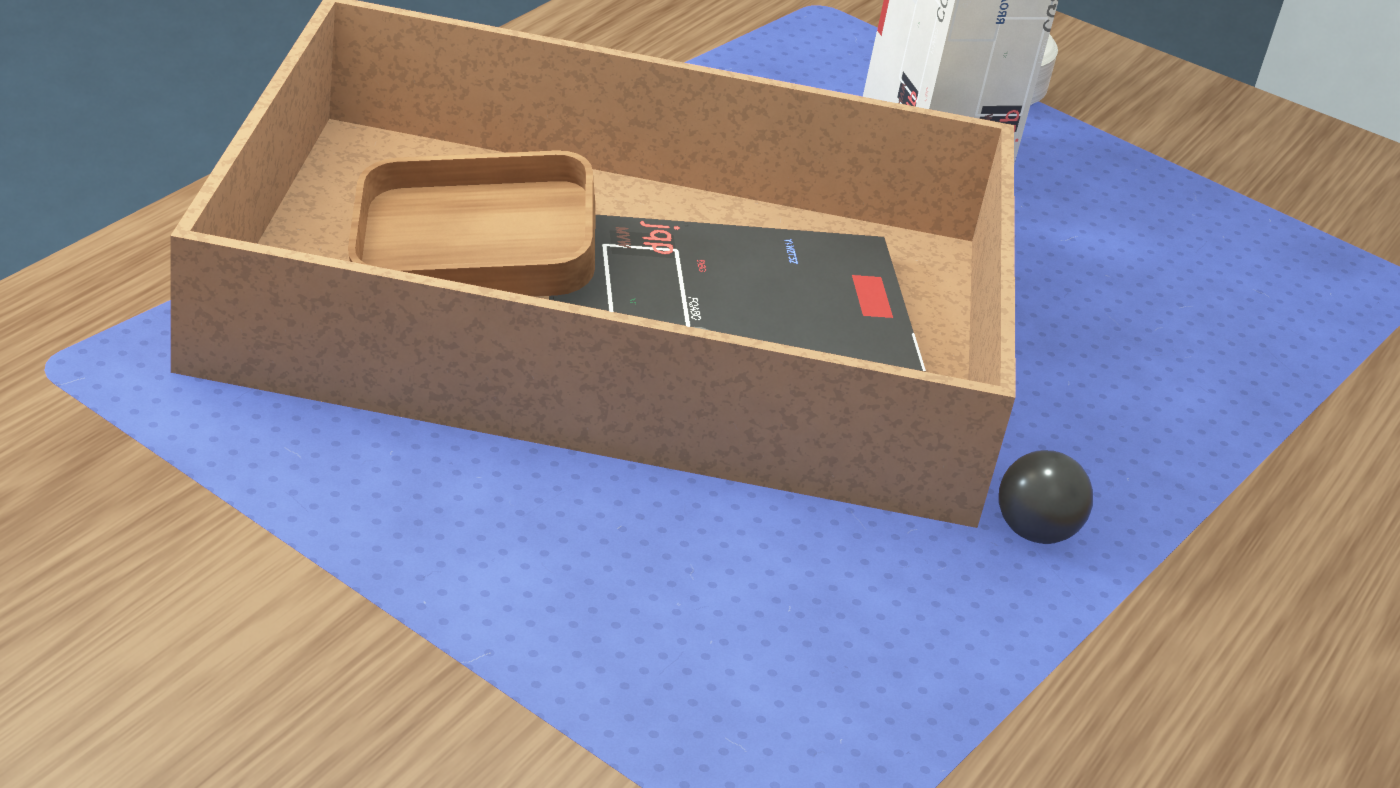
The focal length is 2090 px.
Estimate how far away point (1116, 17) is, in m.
3.12
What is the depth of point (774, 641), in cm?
88.0
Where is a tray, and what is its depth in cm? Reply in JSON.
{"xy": [480, 219], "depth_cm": 107.2}
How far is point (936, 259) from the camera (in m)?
1.15
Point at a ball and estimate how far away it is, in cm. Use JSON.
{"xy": [1045, 496], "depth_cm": 93.3}
